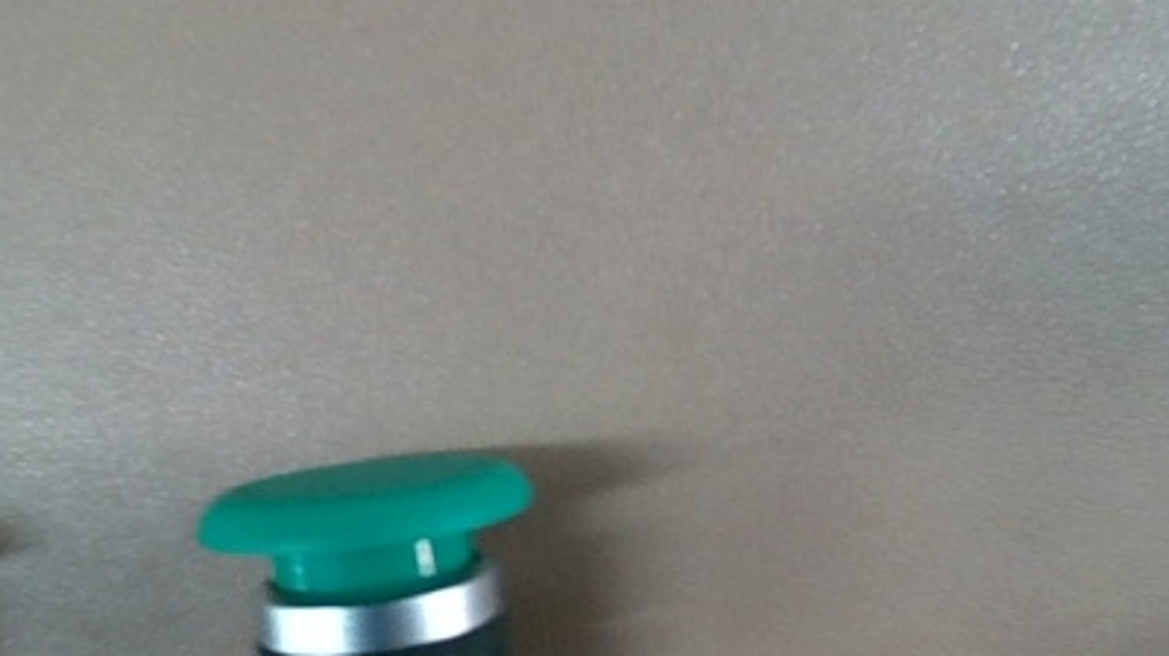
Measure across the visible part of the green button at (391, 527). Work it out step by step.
Physical size ≈ 3.3 cm
Endpoints: (235, 553), (524, 505)
Size in pixels = √((524 - 235)² + (553 - 505)²) = 293 px
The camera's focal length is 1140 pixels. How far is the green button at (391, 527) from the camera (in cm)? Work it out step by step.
Depth = focal length · physical size / size in pixels = 1140 · 3.3 / 293 = 12.8 cm
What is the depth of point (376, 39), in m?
0.147
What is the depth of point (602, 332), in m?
0.147
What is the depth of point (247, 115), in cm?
15.0
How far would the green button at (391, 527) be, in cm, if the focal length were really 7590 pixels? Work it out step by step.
Depth = focal length · physical size / size in pixels = 7590 · 3.3 / 293 = 85.5 cm
